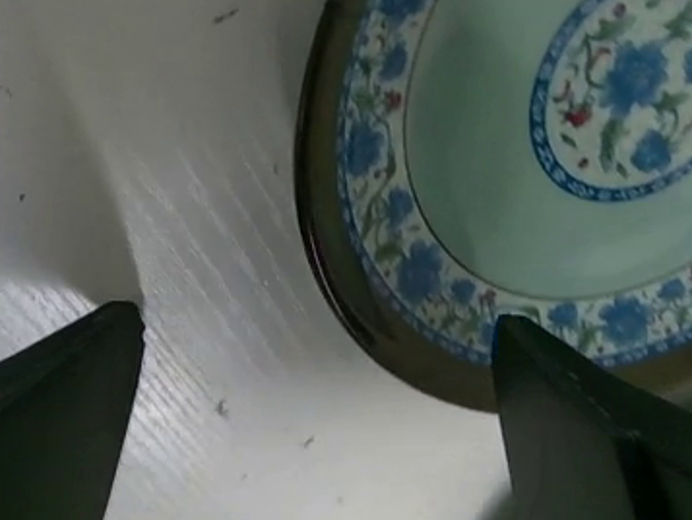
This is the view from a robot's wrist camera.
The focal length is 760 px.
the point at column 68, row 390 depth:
4.6 inches
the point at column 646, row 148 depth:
6.3 inches
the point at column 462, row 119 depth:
5.6 inches
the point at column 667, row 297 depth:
7.3 inches
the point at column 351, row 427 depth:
7.5 inches
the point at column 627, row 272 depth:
7.0 inches
